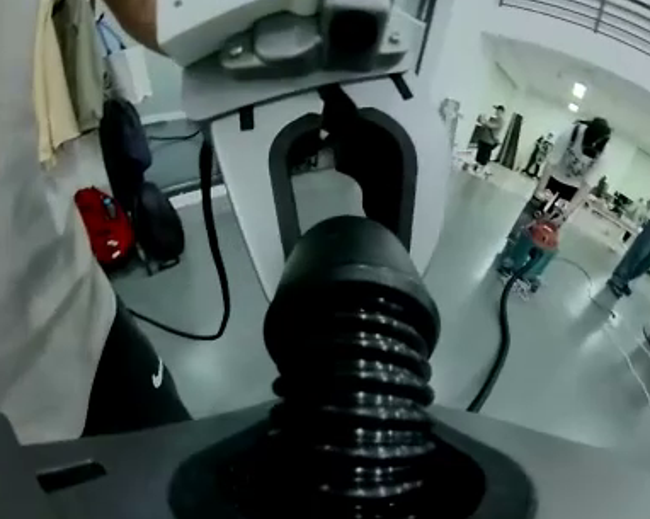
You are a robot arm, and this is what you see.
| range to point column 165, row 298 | 127 cm. |
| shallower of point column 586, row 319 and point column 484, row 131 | Point column 586, row 319. |
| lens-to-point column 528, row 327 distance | 128 cm. |
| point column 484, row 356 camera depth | 111 cm. |
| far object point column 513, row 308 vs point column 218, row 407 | Point column 513, row 308. |
